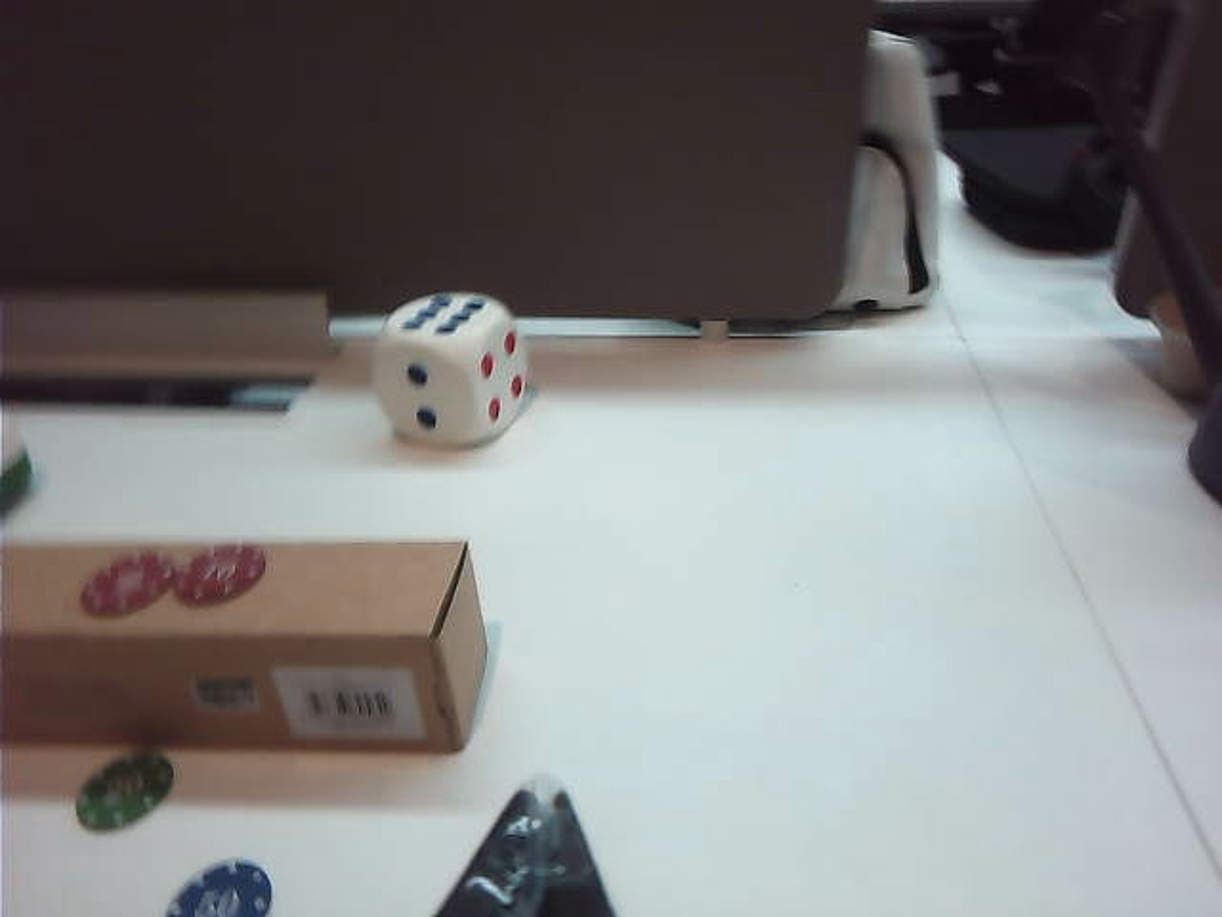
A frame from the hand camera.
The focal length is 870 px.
**Give me the width of the large die, please. [cm]**
10.9 cm.

**Not the pixel distance, the real one: how far is the green chip at (125, 788) from the box at (231, 660), in cm?**
7.9 cm.

